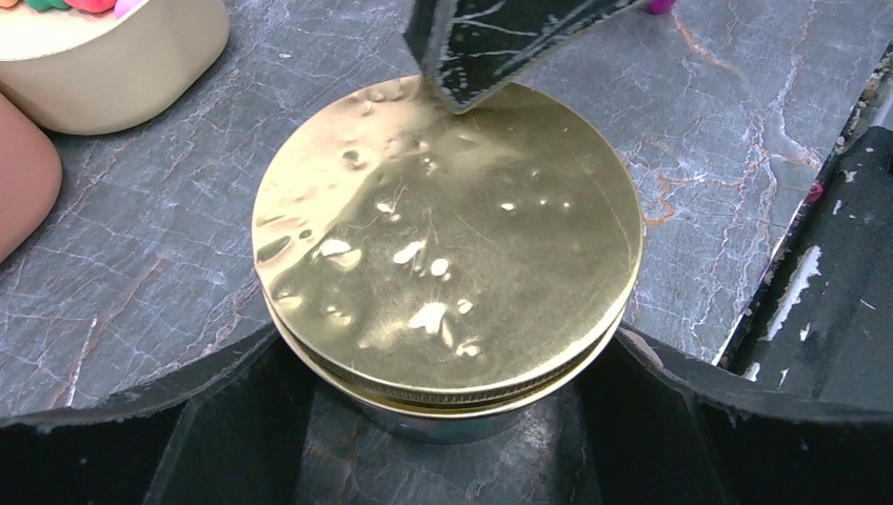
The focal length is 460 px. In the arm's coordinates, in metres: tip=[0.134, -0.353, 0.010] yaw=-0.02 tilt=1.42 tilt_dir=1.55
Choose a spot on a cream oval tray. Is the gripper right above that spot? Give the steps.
Cream oval tray: pixel (97, 68)
Spot straight below the gripper: (447, 310)
Offset right in the picture: about -0.127 m
Offset up in the picture: about 0.082 m
Picture right, in the arm's axes = (cos(yaw), sin(yaw)) = (cos(-0.02), sin(-0.02)) = (1.000, -0.020)
Picture up, in the arm's axes = (-sin(yaw), cos(yaw)) = (0.020, 1.000)
Move = offset right * picture right + offset up * picture up = -0.127 * (1.000, -0.020) + 0.082 * (0.020, 1.000) = (-0.125, 0.085) m
Goal = tip + move = (0.134, -0.353) + (-0.125, 0.085) = (0.009, -0.268) m
Distance to move = sqrt((-0.125)^2 + 0.085^2) = 0.151 m
Lined up (within 0.02 m)? 0.151 >= 0.02, so no
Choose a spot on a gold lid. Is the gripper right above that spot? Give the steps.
Gold lid: pixel (448, 225)
Spot straight below the gripper: (447, 310)
Offset right in the picture: about 0.001 m
Offset up in the picture: about -0.010 m, after correcting for the viewing angle (in raw pixels, the point is above the landing spot)
Picture right, in the arm's axes = (cos(yaw), sin(yaw)) = (cos(-0.02), sin(-0.02)) = (1.000, -0.020)
Picture up, in the arm's axes = (-sin(yaw), cos(yaw)) = (0.020, 1.000)
Move = offset right * picture right + offset up * picture up = 0.001 * (1.000, -0.020) + (-0.010) * (0.020, 1.000) = (0.001, -0.010) m
Goal = tip + move = (0.134, -0.353) + (0.001, -0.010) = (0.135, -0.363) m
Distance to move = sqrt(0.001^2 + (-0.010)^2) = 0.010 m
Lined up (within 0.02 m)? 0.010 < 0.02, so yes
